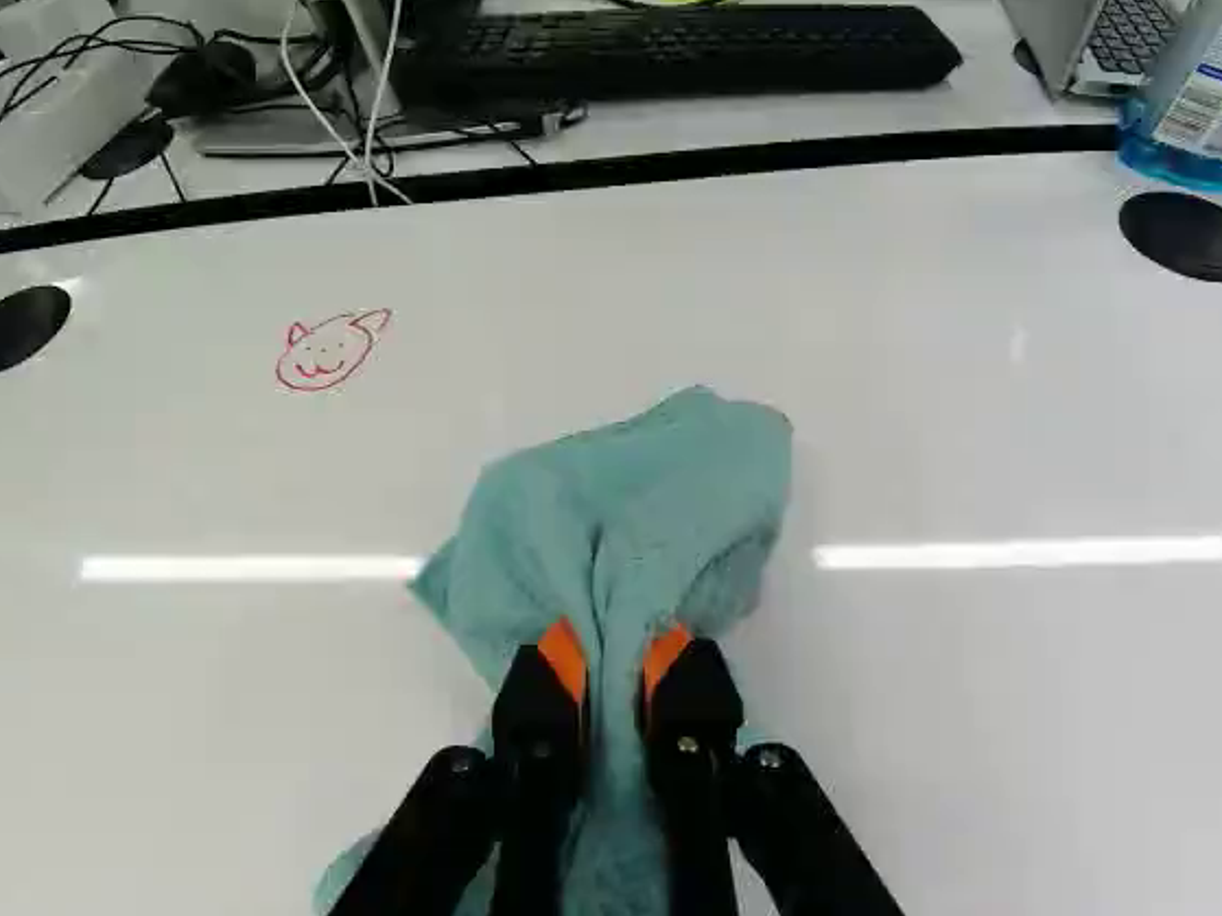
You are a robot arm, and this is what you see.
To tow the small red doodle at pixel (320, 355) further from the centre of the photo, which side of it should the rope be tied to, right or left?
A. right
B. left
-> B.
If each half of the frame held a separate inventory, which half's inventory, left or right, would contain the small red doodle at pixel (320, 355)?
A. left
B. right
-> A.
